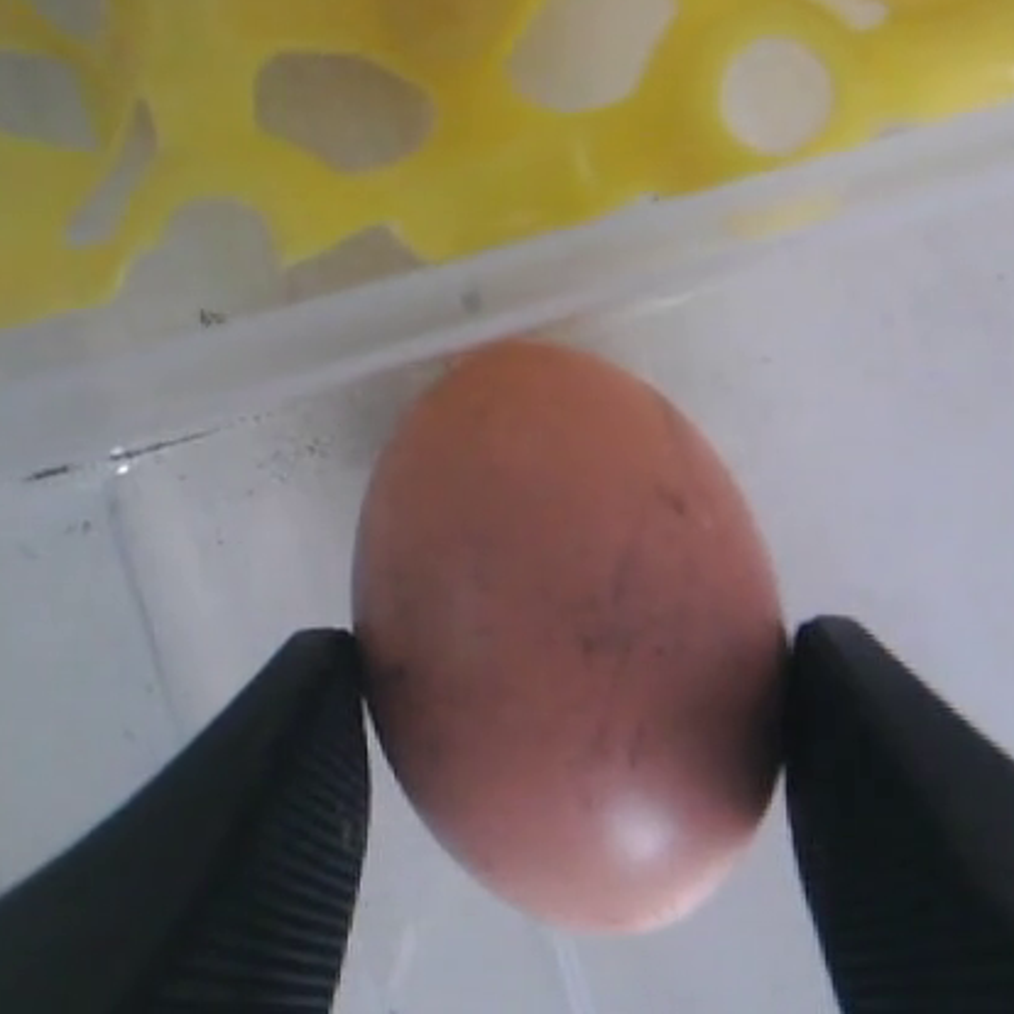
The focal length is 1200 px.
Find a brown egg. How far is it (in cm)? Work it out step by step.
Pixel: (569, 628)
Edge pixels: (570, 351), (570, 927)
Apparent span = 927 - 351 = 576 px
Real span ≈ 5.4 cm
Distance = focal length · real span / apparent span = 1200 · 5.4 / 576 = 11.2 cm
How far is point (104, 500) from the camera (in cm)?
14.6
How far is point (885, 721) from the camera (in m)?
0.094
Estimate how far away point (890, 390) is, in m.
0.152
